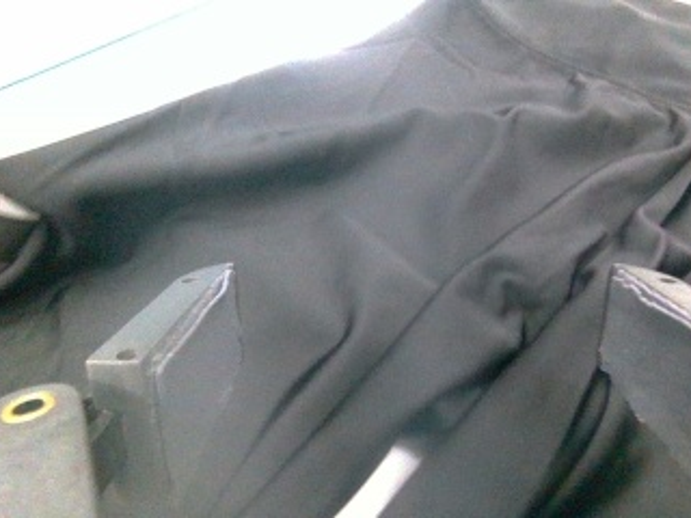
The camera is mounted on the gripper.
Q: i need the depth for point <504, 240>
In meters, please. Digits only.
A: 0.178
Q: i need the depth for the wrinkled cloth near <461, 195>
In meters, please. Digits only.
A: 0.195
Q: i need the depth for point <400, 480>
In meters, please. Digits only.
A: 0.132
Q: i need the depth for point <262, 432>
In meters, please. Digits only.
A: 0.143
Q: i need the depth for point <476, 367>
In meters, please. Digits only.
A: 0.149
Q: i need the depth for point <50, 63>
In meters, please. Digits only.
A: 0.286
